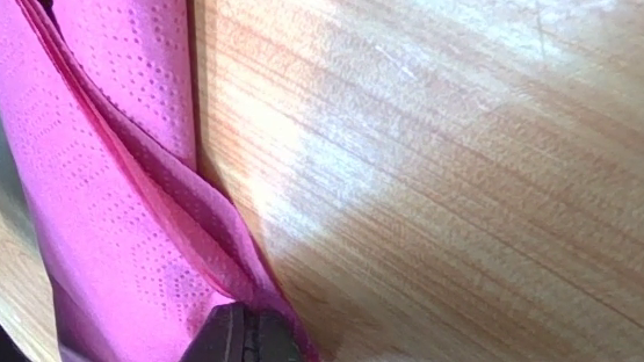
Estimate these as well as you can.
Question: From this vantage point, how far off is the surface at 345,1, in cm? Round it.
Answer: Its depth is about 9 cm.

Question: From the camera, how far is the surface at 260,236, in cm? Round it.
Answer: 13 cm.

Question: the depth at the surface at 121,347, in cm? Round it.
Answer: Roughly 18 cm from the viewpoint.

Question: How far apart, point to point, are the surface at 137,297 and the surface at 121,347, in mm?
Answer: Roughly 30 mm in a straight line.

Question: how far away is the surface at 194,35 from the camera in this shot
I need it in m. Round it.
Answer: Maybe 0.12 m.

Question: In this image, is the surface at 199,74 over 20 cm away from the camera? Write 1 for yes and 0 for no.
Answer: 0

